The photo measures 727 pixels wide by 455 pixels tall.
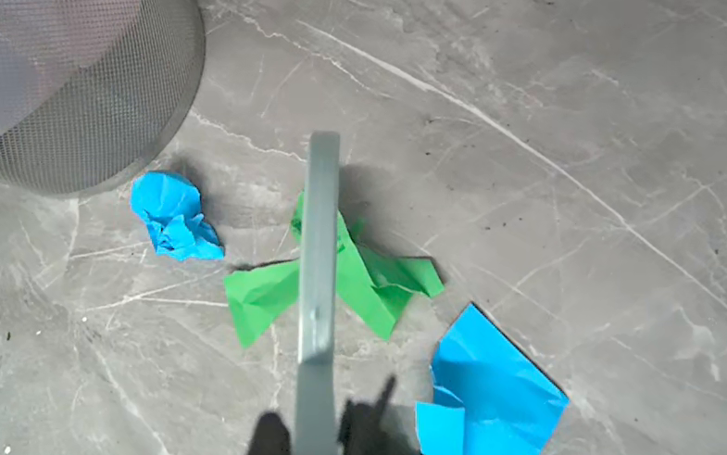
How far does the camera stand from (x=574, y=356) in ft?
1.286

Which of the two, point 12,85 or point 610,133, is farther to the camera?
point 610,133

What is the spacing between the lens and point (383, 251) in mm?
426

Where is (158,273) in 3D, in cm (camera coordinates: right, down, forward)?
(-15.0, 3.0, 45.9)

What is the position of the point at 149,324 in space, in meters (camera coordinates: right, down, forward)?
(-0.153, 0.062, 0.452)

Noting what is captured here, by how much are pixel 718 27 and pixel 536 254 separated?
7.11 inches

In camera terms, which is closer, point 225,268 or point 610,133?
point 610,133

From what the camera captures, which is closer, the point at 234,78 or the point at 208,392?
the point at 208,392

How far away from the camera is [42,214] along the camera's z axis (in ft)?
1.617

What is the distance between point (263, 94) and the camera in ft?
1.546

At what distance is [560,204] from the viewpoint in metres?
0.409

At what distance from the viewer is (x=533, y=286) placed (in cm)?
40.3

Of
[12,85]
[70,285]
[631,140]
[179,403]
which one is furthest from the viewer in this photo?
[70,285]

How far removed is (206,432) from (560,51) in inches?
13.10

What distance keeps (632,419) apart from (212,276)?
0.264m

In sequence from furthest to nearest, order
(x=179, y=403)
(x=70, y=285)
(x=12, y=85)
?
(x=70, y=285), (x=179, y=403), (x=12, y=85)

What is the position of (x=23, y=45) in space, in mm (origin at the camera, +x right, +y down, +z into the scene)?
(-198, -98, 333)

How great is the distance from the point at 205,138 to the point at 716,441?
1.172 feet

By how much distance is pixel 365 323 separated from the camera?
16.51 inches

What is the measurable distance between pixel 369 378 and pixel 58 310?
241 millimetres

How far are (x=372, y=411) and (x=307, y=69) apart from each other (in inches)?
8.95

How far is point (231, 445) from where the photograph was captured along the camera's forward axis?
0.423 meters

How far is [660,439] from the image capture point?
0.375 meters
